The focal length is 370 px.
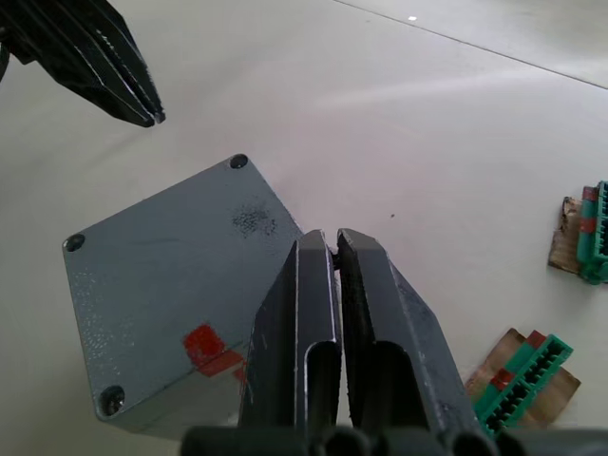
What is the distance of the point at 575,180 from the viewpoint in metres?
0.181

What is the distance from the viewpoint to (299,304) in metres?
0.068

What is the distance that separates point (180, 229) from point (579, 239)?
0.159m

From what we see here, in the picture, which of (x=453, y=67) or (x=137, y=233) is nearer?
(x=137, y=233)

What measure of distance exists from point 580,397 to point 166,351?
0.451ft

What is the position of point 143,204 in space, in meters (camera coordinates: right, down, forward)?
(-0.059, -0.008, 0.136)

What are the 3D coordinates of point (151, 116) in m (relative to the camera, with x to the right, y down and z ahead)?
(-0.055, -0.039, 0.132)

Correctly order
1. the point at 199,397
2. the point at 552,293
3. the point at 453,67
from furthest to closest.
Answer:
the point at 453,67, the point at 552,293, the point at 199,397

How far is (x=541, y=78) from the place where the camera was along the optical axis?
0.232m

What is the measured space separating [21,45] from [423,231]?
18.5 centimetres

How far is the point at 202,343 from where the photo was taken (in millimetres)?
102

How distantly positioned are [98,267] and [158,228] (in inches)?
0.90

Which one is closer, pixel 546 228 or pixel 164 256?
pixel 164 256

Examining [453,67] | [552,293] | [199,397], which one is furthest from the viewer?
[453,67]

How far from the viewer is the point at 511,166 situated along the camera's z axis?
7.55 inches

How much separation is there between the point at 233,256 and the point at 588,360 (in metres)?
0.132

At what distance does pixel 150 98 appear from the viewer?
0.434 ft

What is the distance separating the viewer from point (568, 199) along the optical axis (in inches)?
6.83

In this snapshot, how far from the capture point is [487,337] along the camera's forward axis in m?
0.145

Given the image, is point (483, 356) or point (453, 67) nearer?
point (483, 356)

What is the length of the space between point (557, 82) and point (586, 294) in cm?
14.8

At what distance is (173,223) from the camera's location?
0.422ft

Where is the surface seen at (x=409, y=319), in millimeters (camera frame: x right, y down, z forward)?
(19, 17, 66)
